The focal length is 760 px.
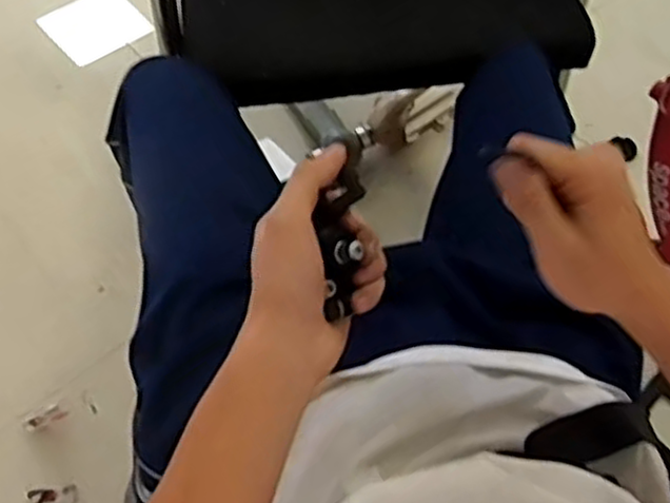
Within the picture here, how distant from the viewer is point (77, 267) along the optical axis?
1.193 metres

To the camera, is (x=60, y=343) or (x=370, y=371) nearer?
(x=370, y=371)

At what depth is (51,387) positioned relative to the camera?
1.105 metres

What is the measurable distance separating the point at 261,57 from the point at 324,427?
0.502 metres

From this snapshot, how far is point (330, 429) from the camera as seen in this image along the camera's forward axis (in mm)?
475

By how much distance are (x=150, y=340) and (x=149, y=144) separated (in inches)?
7.06

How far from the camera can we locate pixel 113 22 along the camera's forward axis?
1.446 m

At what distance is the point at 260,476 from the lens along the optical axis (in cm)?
41.0

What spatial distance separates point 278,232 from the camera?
412 mm

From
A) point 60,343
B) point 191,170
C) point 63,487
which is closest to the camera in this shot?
point 191,170

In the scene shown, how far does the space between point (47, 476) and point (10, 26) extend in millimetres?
853

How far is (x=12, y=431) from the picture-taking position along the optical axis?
1069 mm

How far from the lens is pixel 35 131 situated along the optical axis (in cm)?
131.9

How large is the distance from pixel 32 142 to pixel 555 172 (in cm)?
114.3

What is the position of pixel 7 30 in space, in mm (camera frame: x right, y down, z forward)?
(-607, -414, 1444)

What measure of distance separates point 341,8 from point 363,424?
1.801ft

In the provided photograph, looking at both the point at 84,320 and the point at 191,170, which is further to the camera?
the point at 84,320

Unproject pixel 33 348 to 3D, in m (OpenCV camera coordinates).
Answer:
(-0.429, 0.137, 1.134)

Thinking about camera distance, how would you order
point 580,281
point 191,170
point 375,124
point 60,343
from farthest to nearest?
1. point 375,124
2. point 60,343
3. point 191,170
4. point 580,281

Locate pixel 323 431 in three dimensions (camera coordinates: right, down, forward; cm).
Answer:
(-0.6, 11.0, 47.5)

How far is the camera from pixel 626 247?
0.365 m

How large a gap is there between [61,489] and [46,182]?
1.621ft

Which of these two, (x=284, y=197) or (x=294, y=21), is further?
(x=294, y=21)
